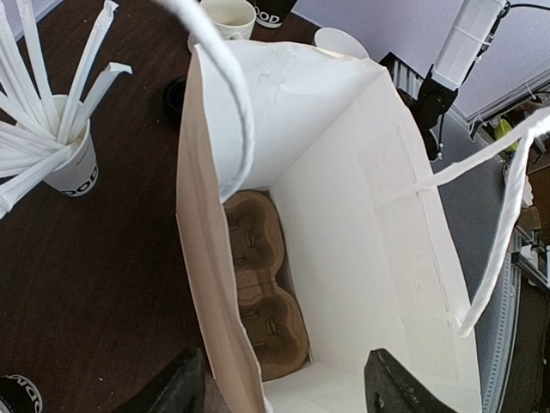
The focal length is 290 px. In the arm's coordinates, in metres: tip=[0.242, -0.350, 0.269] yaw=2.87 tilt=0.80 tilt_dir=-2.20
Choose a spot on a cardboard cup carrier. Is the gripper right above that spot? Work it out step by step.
Cardboard cup carrier: pixel (267, 293)
Where the gripper would land: (210, 321)
Gap right in the image ≈ 0.058 m
Gap up in the image ≈ 0.035 m
Image right, in the arm's axes = (cos(yaw), sin(yaw)) = (cos(2.87), sin(2.87)) = (-0.963, 0.268)
Image up, in the arm's axes = (-sin(yaw), cos(yaw)) = (-0.268, -0.963)
Move = gap right × image right + gap up × image up = 0.058 × (-0.963, 0.268) + 0.035 × (-0.268, -0.963) = (-0.065, -0.018) m
Goal = tip + move = (0.242, -0.350) + (-0.065, -0.018) = (0.177, -0.368) m
Distance to move = √((-0.065)² + (-0.018)²) = 0.067 m
Lined up (within 0.02 m)? 0.067 ≥ 0.02, so no
